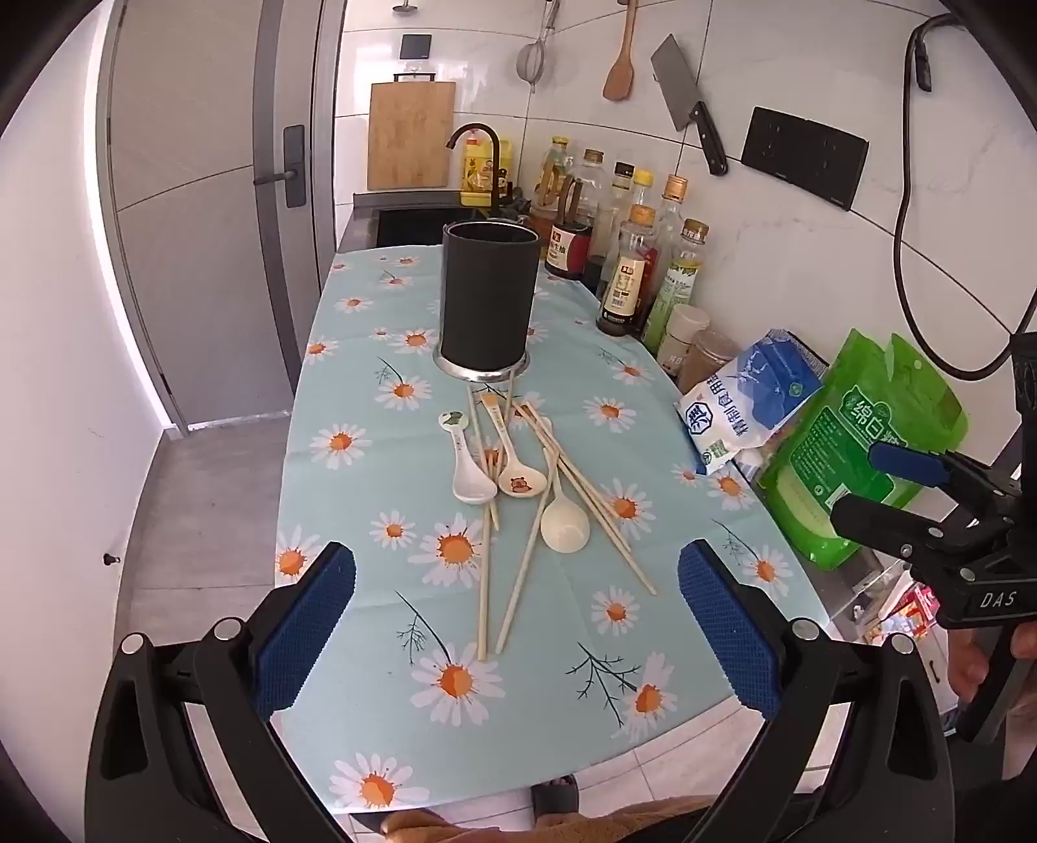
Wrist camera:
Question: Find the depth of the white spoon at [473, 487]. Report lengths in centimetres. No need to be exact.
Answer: Its depth is about 35 centimetres.

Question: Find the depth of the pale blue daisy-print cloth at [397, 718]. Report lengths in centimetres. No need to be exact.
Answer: Its depth is about 20 centimetres.

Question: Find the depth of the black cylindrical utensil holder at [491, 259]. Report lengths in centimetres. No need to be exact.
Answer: Its depth is about 37 centimetres.

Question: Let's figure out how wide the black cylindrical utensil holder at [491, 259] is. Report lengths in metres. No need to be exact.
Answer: 0.10 metres wide.

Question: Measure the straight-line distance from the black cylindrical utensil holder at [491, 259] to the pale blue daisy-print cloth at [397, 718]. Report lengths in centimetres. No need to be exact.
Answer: Roughly 40 centimetres in a straight line.

